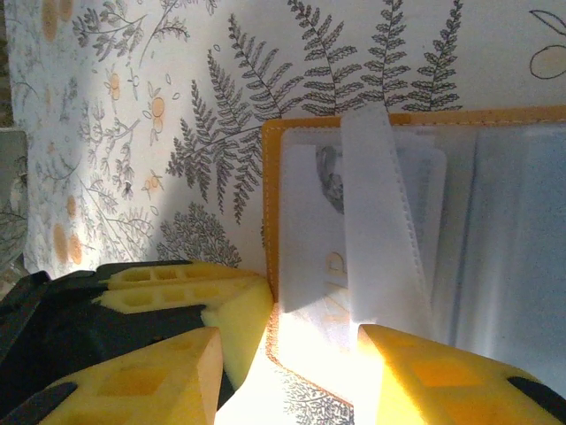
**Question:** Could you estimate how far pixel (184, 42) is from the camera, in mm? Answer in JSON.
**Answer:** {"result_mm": 175}

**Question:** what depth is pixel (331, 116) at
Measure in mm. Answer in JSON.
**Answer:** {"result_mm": 122}

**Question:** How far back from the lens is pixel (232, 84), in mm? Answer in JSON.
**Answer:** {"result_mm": 155}

